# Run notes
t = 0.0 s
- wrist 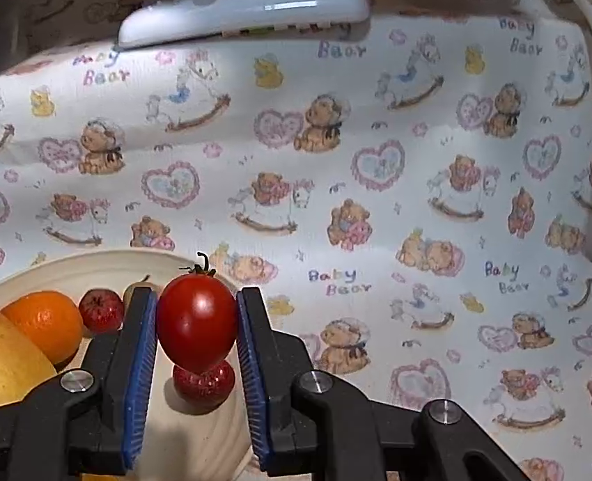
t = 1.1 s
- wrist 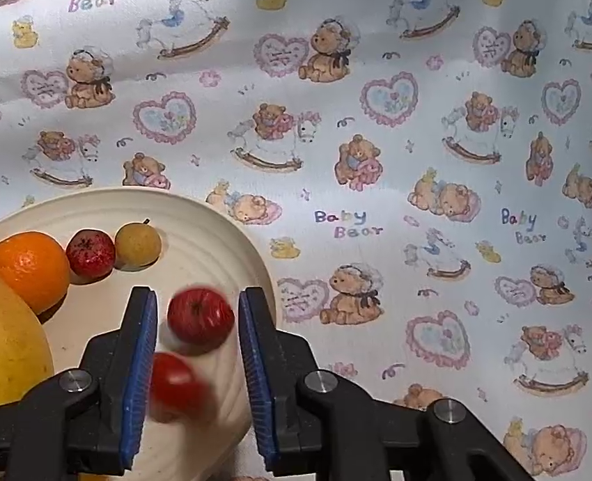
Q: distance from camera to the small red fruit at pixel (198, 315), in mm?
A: Around 167 mm.
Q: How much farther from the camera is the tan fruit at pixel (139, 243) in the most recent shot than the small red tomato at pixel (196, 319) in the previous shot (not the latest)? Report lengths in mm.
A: 91 mm.
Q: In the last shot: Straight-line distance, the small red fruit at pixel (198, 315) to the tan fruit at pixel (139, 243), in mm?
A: Around 61 mm.
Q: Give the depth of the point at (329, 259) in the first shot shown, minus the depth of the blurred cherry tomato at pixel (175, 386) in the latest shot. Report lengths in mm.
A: 135 mm.
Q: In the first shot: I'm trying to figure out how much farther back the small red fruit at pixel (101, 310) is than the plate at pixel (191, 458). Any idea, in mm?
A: Around 49 mm.
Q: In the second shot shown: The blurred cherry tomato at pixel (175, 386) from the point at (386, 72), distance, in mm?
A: Around 193 mm.
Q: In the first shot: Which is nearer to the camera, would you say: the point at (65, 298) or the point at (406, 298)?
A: The point at (65, 298).
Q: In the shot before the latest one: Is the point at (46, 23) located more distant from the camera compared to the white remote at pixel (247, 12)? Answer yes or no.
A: Yes.
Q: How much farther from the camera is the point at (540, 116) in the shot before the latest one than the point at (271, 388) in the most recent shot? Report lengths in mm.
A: 173 mm.
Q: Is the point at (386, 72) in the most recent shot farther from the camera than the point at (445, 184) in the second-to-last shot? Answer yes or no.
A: No.
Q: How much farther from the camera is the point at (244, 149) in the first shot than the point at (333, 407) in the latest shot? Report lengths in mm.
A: 165 mm.
